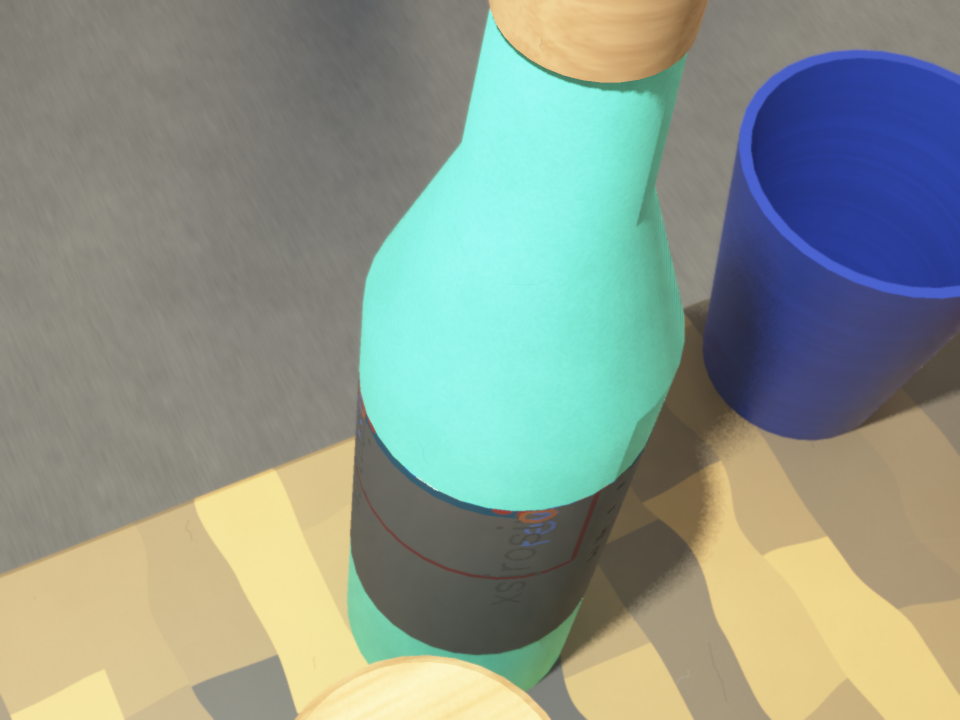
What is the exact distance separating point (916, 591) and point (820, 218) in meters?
0.111

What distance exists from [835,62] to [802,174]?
40 millimetres

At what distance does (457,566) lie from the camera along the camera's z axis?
11.38 inches

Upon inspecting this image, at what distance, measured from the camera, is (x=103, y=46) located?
135.2 centimetres

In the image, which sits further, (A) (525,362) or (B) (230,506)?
(B) (230,506)

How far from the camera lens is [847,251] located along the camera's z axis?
0.426 m

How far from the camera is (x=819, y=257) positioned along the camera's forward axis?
337mm

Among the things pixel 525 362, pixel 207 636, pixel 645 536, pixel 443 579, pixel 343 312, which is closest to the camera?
pixel 525 362

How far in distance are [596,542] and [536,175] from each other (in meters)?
0.113

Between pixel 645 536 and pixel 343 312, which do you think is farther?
pixel 343 312

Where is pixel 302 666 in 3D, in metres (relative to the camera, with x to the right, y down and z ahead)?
(-0.046, 0.079, 0.364)

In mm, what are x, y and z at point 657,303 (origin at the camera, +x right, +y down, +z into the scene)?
(30, -10, 241)

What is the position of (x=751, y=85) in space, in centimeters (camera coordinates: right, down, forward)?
(27.1, -27.4, 141.1)

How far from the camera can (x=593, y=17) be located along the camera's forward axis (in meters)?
0.181

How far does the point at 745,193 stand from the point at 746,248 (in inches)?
0.65

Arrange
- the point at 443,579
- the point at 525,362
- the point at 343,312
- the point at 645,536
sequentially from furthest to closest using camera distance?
the point at 343,312, the point at 645,536, the point at 443,579, the point at 525,362

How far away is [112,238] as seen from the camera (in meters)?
1.233

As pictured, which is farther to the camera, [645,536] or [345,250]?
[345,250]

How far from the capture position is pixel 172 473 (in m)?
1.118

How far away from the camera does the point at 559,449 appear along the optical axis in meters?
0.246

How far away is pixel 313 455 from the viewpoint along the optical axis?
1.303 ft

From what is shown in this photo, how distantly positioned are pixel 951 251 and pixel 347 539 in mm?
186

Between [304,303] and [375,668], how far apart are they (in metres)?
0.976
